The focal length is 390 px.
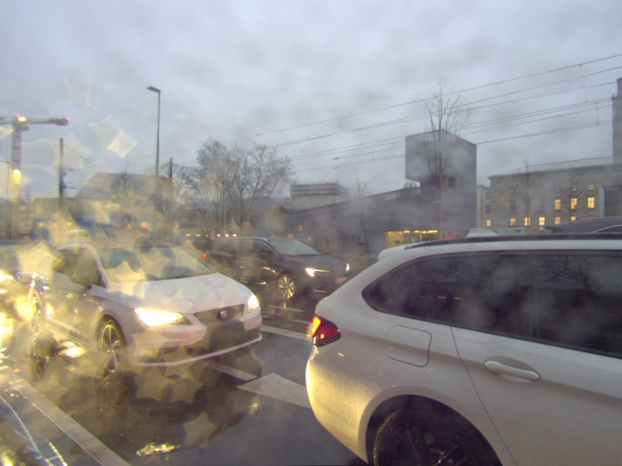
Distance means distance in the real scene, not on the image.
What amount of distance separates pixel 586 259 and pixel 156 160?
2059 cm

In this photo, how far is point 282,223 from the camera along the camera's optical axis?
60440 mm

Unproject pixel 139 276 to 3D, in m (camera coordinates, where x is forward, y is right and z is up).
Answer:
(5.99, -2.58, -0.64)

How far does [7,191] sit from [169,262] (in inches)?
1696

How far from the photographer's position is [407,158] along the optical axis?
44.7m

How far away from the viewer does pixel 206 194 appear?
66.7 m

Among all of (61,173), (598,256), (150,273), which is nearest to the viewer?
(598,256)

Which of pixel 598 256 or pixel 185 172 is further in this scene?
pixel 185 172

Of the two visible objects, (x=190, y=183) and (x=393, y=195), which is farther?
(x=190, y=183)

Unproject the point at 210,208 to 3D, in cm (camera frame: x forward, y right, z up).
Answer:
(6121, -1549, 374)

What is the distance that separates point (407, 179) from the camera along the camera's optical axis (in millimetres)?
44667

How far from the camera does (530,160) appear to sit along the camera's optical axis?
19331mm

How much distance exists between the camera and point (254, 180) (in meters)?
72.6

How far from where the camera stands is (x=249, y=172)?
237 feet

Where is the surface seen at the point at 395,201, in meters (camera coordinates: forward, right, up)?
(45.76, 10.10, 3.63)

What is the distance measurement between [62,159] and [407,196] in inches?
1352

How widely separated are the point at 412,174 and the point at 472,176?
9023 millimetres

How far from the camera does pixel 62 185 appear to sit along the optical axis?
3470cm

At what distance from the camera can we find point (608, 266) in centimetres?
163

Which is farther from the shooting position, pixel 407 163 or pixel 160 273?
pixel 407 163

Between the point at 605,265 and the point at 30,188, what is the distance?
45.2 metres

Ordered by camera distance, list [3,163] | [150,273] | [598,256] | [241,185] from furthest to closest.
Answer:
[241,185], [3,163], [150,273], [598,256]

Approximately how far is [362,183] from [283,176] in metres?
54.2
